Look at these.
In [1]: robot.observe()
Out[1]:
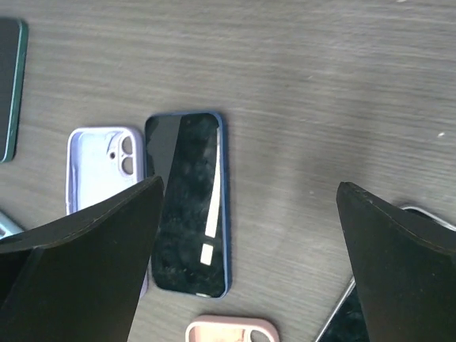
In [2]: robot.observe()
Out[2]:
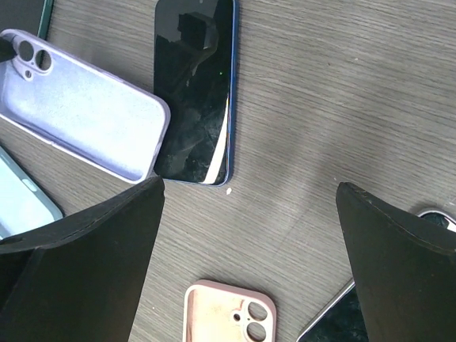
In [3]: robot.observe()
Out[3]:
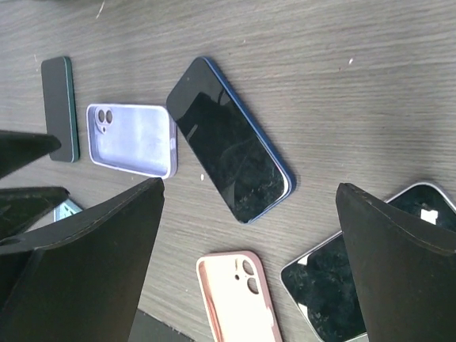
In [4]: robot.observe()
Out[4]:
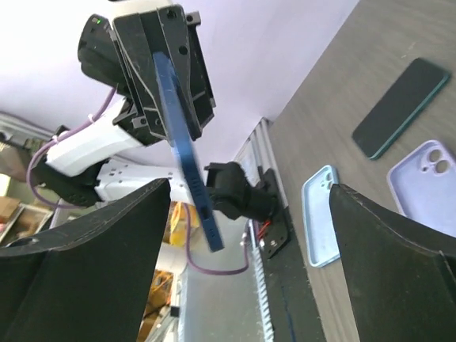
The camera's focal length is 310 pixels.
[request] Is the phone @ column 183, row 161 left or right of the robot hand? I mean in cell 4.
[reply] Hmm, left.
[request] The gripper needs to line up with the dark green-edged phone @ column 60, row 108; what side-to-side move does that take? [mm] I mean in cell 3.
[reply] Just about 268mm left.
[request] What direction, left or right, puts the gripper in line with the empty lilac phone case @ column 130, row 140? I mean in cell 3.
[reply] Confirmed: left.
